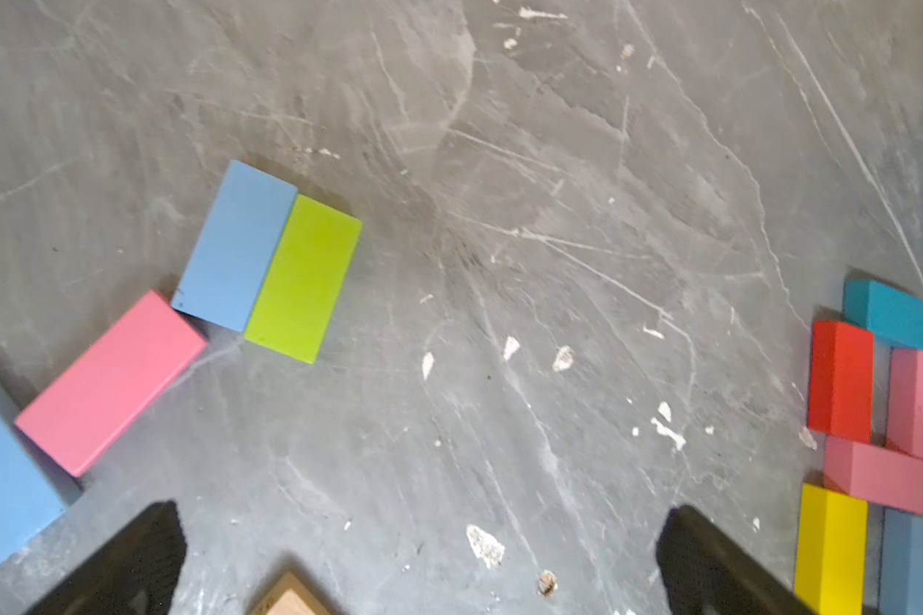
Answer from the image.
What left-right shift would put the TCP in line with the loose pink block at [110, 381], in cm?
Answer: Left: 11.1 cm.
Please report the left/right offset of the green block at [304, 277] from the gripper. Measure in cm.
Answer: Left: 4.4 cm.
In the approach direction, what's the distance between the fingertips and the green block at [304, 277], in cm?
Answer: 11.7 cm.
Determine if the end effector, advanced 20 cm along its pointing direction, would still be short of the loose pink block at [110, 381]. Answer yes or no.
Answer: No.
